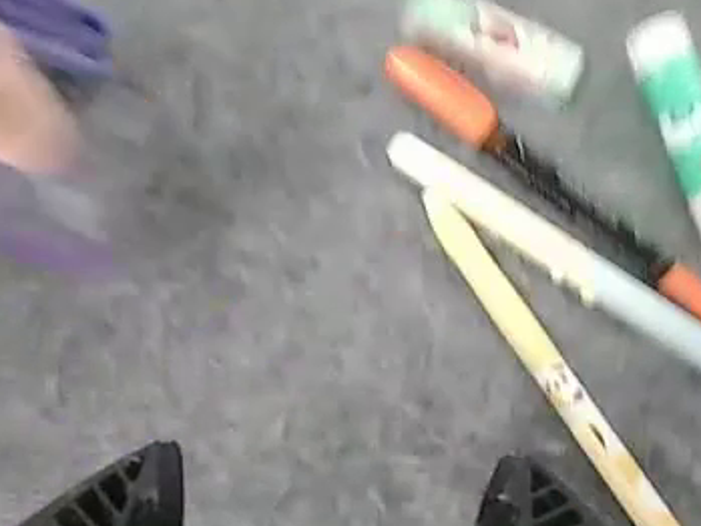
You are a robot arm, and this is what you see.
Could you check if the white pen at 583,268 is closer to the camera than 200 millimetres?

No

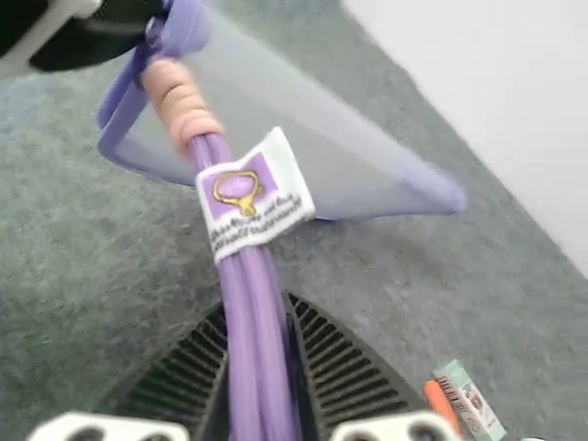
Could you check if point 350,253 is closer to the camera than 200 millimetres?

No

